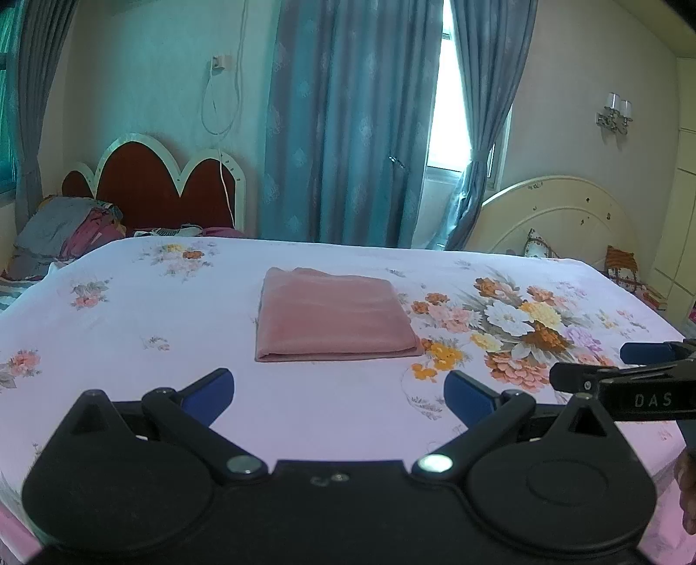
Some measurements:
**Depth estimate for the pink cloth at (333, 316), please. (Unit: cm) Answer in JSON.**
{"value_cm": 47.5}

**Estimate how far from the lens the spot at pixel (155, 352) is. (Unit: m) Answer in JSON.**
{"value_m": 0.342}

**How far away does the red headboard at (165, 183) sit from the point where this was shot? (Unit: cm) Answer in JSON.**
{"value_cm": 149.7}

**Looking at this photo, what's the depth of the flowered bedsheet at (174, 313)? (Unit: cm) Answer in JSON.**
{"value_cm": 42.8}

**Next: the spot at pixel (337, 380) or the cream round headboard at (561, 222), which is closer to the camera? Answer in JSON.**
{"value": "spot at pixel (337, 380)"}

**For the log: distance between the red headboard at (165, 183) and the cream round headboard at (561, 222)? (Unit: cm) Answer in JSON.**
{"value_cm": 237.0}

